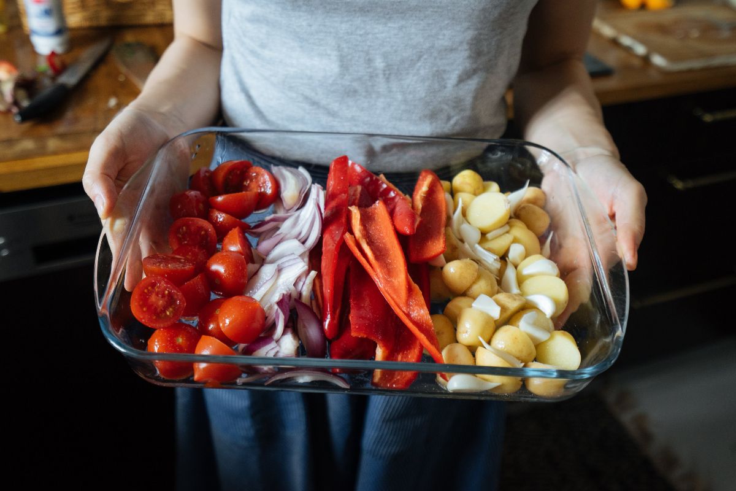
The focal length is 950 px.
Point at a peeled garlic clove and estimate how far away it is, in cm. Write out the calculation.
Position in the image: (470, 383)
Opposite edges: (448, 383), (499, 385)
Apparent span = sqrt((499 - 448)^2 + (385 - 383)^2) = 51 px
Physical span ≈ 3.0 cm
Distance from the camera = focal length * physical span / apparent span = 950 * 3.0 / 51 = 55.9 cm
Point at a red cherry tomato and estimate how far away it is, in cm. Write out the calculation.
Position in the image: (173, 344)
Opposite edges: (170, 377), (177, 322)
Apparent span = sqrt((177 - 170)^2 + (377 - 322)^2) = 55 px
Physical span ≈ 3.3 cm
Distance from the camera = focal length * physical span / apparent span = 950 * 3.3 / 55 = 57.0 cm
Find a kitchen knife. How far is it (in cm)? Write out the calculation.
Position in the image: (64, 82)
Opposite edges: (18, 122), (111, 38)
Apparent span = sqrt((111 - 18)^2 + (122 - 38)^2) = 125 px
Physical span ≈ 11.8 cm
Distance from the camera = focal length * physical span / apparent span = 950 * 11.8 / 125 = 89.7 cm
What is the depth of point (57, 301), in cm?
89.6
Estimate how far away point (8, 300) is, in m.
0.879
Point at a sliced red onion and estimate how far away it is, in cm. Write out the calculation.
Position in the image: (309, 377)
Opposite edges: (269, 378), (349, 384)
Apparent span = sqrt((349 - 269)^2 + (384 - 378)^2) = 80 px
Physical span ≈ 4.7 cm
Distance from the camera = focal length * physical span / apparent span = 950 * 4.7 / 80 = 55.8 cm
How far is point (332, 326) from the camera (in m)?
0.579
